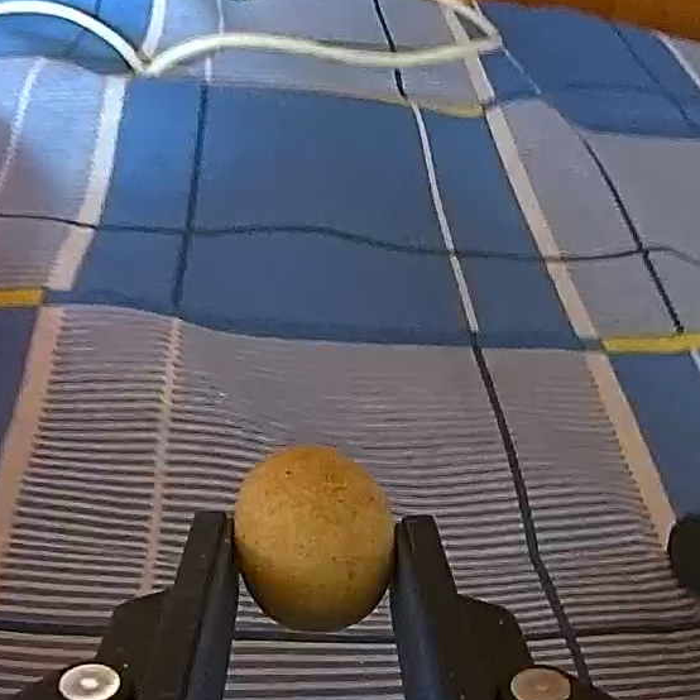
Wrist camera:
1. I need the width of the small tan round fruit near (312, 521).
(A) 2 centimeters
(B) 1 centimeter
(A)
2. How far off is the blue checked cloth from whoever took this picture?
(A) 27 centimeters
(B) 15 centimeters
(A)
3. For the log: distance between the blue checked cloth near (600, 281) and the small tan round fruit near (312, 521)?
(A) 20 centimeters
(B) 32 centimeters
(A)
